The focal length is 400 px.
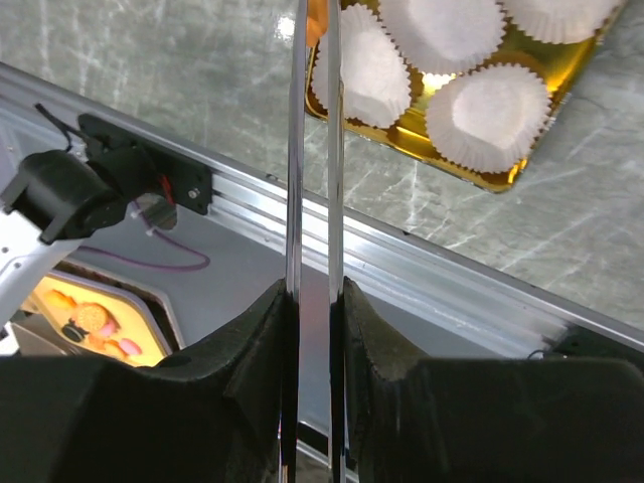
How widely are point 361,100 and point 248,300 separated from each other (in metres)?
0.353

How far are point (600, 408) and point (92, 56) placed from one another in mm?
551

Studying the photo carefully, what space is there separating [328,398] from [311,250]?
29.2 cm

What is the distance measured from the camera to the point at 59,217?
378mm

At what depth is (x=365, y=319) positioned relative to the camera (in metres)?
0.102

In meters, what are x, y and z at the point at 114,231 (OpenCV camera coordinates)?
(-0.337, -0.012, 0.617)

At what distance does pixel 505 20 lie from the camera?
248 millimetres

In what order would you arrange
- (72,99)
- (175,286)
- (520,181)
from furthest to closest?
1. (175,286)
2. (72,99)
3. (520,181)

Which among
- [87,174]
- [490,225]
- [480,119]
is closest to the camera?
[480,119]

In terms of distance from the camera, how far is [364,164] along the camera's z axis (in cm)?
37.3

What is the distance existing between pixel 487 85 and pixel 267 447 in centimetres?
28.5

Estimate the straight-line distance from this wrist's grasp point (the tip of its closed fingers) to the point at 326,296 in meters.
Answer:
0.349

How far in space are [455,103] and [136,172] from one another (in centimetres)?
35.7

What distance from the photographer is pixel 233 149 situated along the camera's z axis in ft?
1.413

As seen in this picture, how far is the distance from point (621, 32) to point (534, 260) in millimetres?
183

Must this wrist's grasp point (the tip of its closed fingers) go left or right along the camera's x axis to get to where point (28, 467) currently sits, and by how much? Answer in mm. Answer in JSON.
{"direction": "left", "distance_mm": 17}

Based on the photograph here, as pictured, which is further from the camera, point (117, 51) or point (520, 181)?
point (117, 51)

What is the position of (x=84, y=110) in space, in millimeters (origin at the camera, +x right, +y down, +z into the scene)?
(-309, -163, 493)

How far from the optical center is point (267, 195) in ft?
1.465

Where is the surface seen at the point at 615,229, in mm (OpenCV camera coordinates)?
(226, -8, 310)

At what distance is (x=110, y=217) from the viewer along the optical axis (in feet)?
1.404

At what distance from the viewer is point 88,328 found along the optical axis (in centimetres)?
71.6

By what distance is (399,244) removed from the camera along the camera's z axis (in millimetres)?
406

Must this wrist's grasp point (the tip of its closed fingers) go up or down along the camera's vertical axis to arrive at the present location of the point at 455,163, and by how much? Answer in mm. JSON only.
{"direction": "up", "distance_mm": 76}

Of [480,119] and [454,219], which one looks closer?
[480,119]

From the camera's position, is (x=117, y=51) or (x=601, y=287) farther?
(x=117, y=51)

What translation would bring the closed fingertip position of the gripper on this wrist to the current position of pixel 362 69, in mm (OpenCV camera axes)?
(31, -150, 158)
